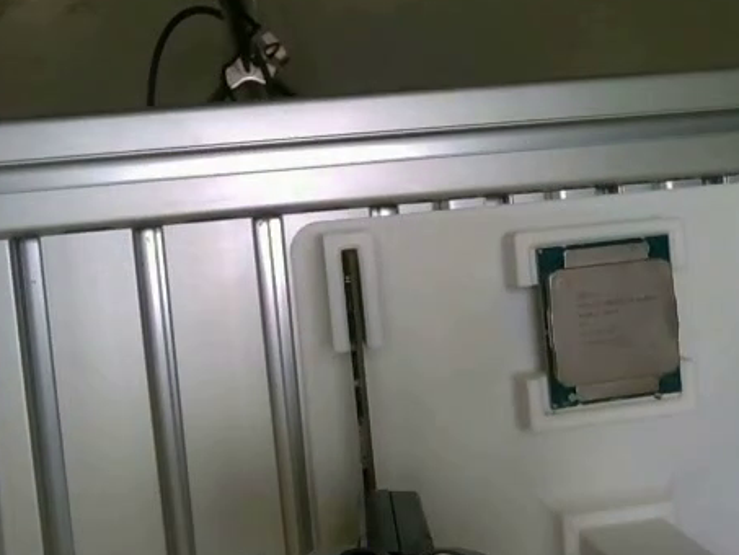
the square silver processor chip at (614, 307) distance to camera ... 8 inches
